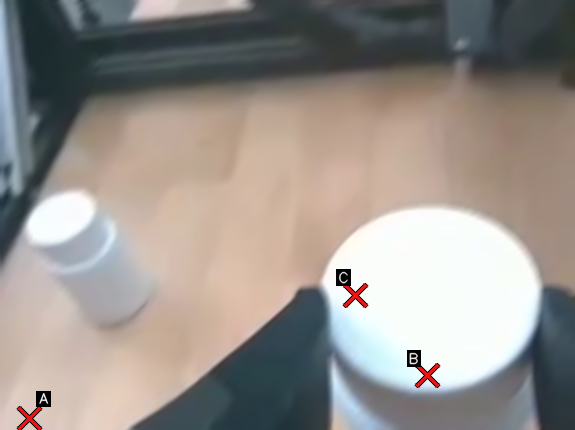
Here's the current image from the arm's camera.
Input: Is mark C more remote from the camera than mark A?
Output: No.
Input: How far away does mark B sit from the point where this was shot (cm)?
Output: 9.1
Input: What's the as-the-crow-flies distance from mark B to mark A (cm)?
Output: 31.7
